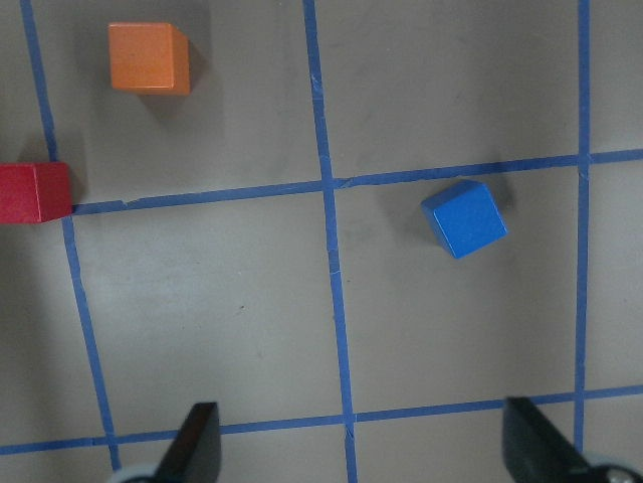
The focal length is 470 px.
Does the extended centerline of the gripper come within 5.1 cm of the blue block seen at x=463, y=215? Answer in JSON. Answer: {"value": false}
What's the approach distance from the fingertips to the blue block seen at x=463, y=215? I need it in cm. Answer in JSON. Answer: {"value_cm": 23.3}
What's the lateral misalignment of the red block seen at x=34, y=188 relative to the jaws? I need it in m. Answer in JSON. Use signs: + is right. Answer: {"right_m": -0.248}
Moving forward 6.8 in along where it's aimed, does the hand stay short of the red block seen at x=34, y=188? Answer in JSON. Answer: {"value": true}
